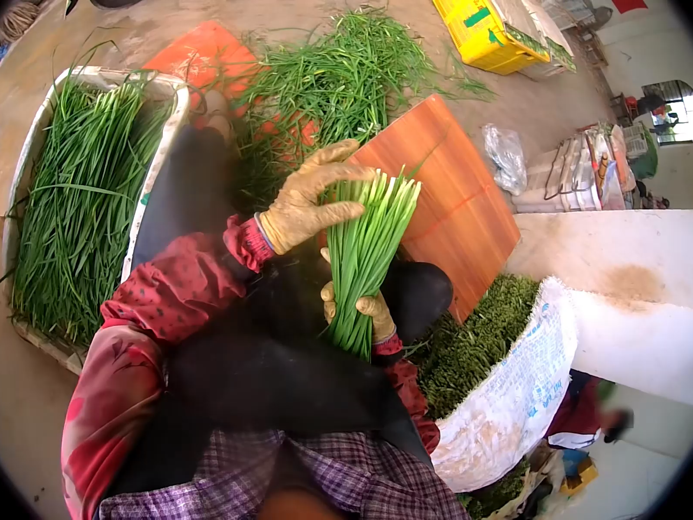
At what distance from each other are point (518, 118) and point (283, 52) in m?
1.318

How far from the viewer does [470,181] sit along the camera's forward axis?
0.663 metres

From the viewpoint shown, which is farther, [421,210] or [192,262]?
[421,210]

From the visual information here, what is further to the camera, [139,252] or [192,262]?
[139,252]

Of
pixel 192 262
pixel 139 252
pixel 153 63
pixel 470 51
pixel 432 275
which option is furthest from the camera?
pixel 470 51

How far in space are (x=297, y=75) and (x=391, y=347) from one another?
816mm

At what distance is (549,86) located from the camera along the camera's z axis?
1.380 meters

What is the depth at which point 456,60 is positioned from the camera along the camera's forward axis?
39.04 inches

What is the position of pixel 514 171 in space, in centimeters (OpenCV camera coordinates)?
(77.0, -38.8, 98.7)

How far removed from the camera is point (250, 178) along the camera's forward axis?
73.7 cm

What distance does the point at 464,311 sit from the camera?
0.701 metres

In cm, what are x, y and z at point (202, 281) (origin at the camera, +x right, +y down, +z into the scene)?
(-15.7, 2.5, 26.0)

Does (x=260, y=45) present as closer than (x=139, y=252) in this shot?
No

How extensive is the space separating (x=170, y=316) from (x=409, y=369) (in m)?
0.362

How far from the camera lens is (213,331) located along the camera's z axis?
26.3cm

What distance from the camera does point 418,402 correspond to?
0.402 metres

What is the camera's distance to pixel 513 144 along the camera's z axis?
95.1 centimetres

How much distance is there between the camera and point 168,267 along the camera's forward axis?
25.5cm

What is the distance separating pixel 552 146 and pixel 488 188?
1360mm

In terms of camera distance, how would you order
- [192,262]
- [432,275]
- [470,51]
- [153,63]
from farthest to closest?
[470,51], [153,63], [432,275], [192,262]

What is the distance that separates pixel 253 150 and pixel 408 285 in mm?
586

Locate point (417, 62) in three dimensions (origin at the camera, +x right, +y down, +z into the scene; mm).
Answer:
(325, -872, 917)

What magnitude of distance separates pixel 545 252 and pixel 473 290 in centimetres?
41.2
